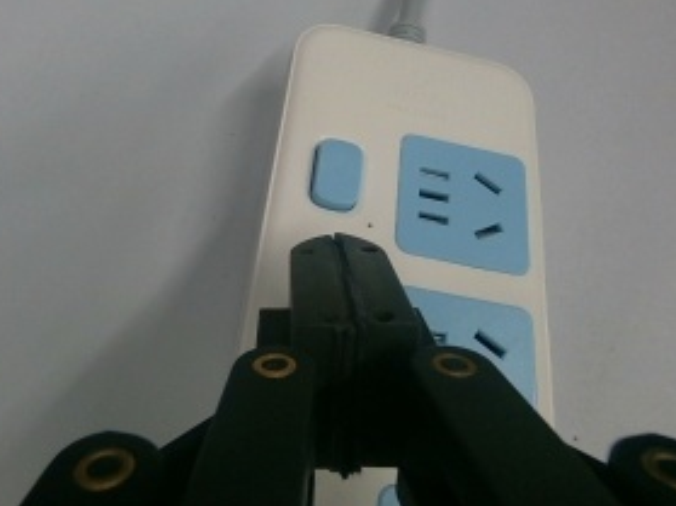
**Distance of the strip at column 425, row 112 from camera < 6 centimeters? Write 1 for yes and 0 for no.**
0

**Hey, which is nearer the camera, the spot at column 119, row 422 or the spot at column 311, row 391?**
the spot at column 311, row 391

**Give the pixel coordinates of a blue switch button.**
column 335, row 175

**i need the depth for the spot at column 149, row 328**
13.2 centimeters

